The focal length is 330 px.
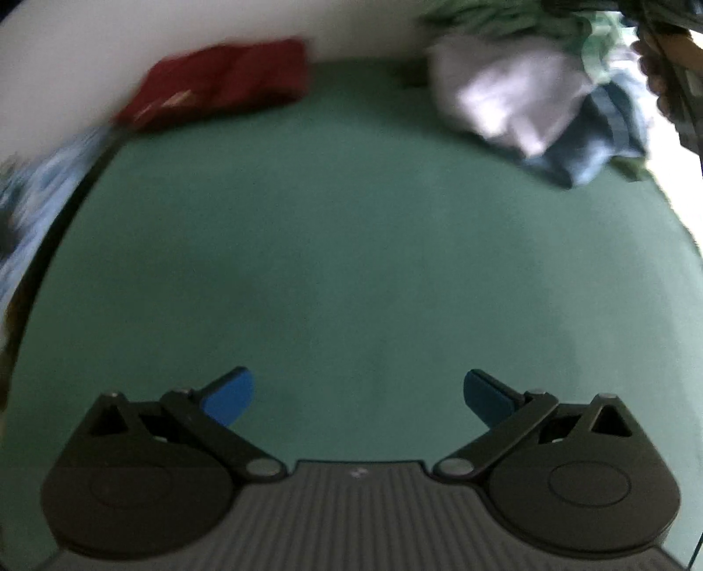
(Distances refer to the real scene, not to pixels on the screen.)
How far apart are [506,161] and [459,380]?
0.226 metres

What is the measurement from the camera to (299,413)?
157mm

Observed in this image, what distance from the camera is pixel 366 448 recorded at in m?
0.150

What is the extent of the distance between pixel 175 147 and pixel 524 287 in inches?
14.17

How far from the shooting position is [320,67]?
0.400m

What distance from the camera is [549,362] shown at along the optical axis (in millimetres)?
175

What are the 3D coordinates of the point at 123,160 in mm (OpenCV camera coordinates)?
(-283, -159, 285)

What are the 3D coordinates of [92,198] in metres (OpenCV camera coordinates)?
(-0.294, -0.104, 0.253)

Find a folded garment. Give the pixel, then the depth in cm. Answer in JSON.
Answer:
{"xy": [224, 80], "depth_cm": 30.2}

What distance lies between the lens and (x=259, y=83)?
307mm

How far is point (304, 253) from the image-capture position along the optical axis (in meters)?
0.212

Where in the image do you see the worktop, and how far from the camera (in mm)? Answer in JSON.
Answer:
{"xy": [351, 263], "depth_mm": 209}

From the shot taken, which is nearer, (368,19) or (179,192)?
(179,192)

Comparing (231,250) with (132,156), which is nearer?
(231,250)

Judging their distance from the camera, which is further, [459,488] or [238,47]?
[238,47]

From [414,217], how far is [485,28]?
29.4 centimetres

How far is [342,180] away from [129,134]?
329 mm

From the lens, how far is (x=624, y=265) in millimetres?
218

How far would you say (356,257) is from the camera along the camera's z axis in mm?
211
